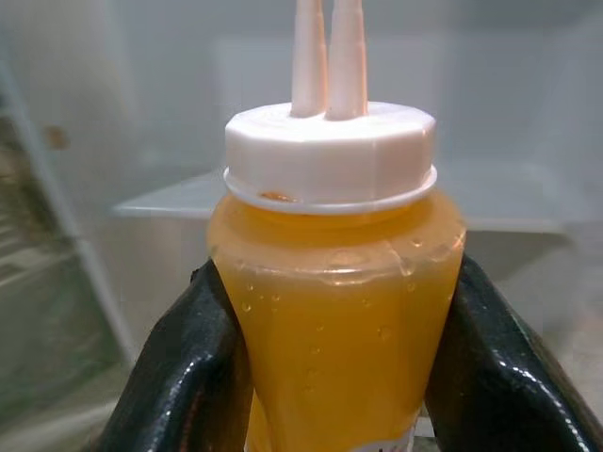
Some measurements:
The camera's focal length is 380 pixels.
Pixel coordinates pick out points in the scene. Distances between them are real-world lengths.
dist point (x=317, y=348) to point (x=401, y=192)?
roughly 0.028 m
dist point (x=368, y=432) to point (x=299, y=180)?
roughly 0.049 m
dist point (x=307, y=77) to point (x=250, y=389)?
roughly 0.056 m
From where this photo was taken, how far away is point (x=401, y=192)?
roughly 0.062 m
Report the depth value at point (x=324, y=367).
roughly 0.062 m
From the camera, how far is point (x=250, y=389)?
roughly 0.070 m
